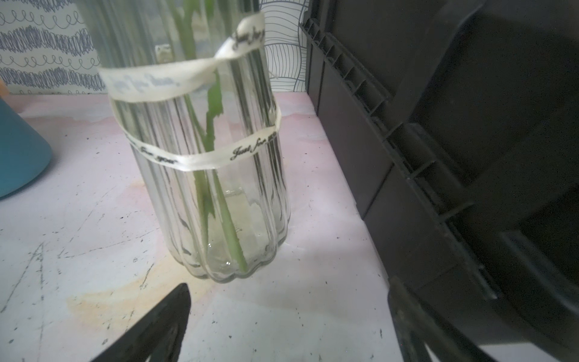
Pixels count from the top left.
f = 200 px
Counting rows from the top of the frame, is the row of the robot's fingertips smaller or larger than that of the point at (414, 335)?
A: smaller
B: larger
A
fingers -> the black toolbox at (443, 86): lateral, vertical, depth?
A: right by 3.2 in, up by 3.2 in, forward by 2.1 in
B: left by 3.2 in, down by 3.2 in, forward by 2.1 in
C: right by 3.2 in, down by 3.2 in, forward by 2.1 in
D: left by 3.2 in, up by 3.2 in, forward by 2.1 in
A
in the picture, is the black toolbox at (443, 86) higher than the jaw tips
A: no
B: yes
B
